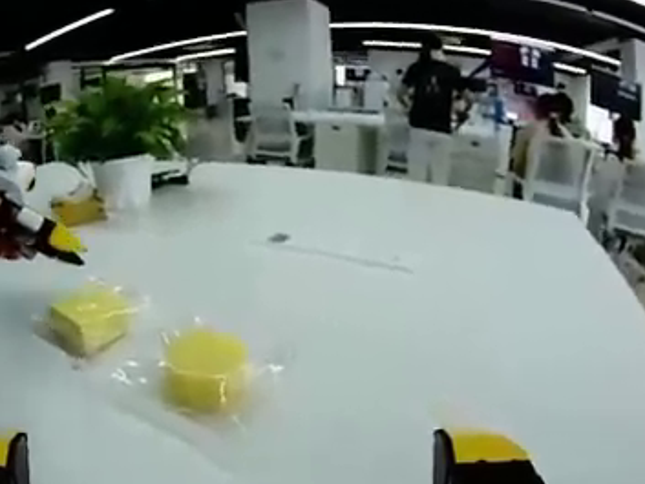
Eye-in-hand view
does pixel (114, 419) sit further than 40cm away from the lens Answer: No
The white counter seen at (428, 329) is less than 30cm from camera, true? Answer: No
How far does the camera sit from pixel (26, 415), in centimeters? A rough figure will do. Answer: About 26cm
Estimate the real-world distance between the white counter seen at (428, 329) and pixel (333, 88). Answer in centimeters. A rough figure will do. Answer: About 581cm
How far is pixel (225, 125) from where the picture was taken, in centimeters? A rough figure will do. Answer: About 531cm
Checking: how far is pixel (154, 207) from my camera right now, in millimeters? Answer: About 862mm
